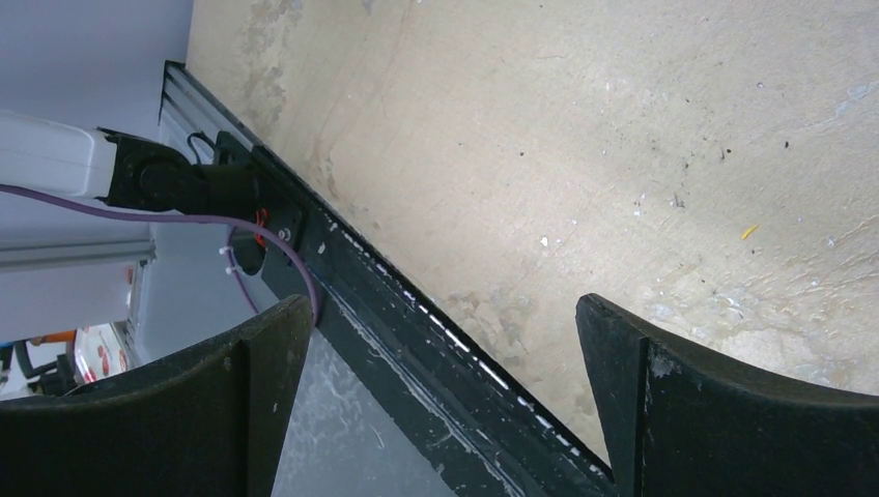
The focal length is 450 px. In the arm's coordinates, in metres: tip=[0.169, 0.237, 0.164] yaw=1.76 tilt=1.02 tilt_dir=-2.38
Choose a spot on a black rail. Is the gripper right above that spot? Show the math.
Black rail: pixel (416, 342)
Spot straight below the gripper: (614, 262)
Error right in the image ≈ -0.162 m
Error up in the image ≈ -0.078 m
Image right, in the arm's axes = (cos(yaw), sin(yaw)) = (cos(1.76), sin(1.76)) = (-0.188, 0.982)
Image up, in the arm's axes = (-sin(yaw), cos(yaw)) = (-0.982, -0.188)
Move = error right × image right + error up × image up = -0.162 × (-0.188, 0.982) + (-0.078) × (-0.982, -0.188) = (0.107, -0.144) m
Goal = tip + move = (0.169, 0.237) + (0.107, -0.144) = (0.276, 0.093) m
Length of the move = √(0.107² + (-0.144)²) = 0.179 m
Lined up (within 0.02 m)? 0.179 ≥ 0.02, so no
